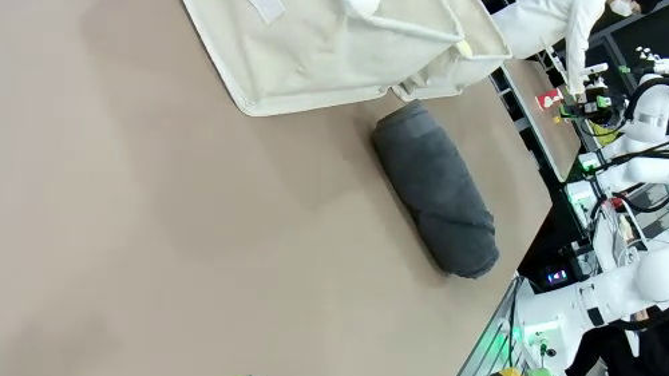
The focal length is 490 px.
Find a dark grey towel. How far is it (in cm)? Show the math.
Position in the image: (422, 162)
Endpoints: (395, 113), (483, 274)
Apparent size = √((483 − 395)² + (274 − 113)²) = 183 px
Real size ≈ 20.4 cm
Depth = focal length × real size ÷ apparent size = 490 × 20.4 ÷ 183 = 54.6 cm
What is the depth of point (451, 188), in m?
0.522
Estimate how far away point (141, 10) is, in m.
0.333
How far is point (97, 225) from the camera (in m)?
0.255
